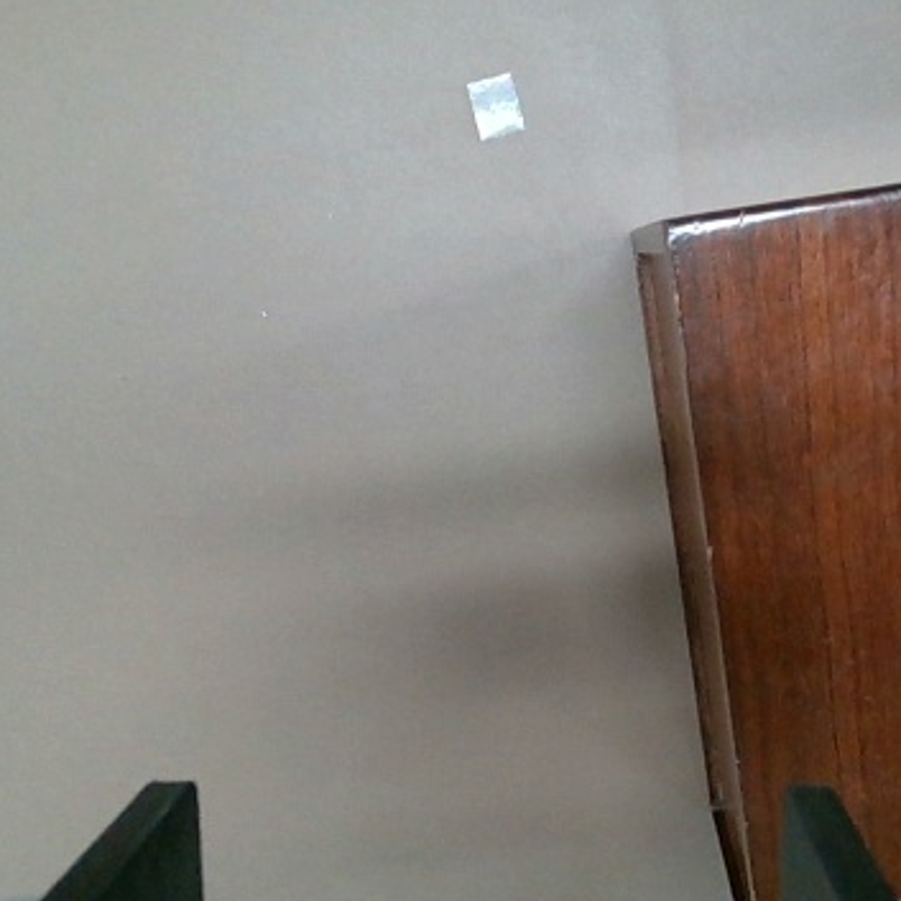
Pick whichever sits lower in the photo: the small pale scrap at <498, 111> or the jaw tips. the jaw tips
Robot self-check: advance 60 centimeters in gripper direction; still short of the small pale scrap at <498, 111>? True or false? false
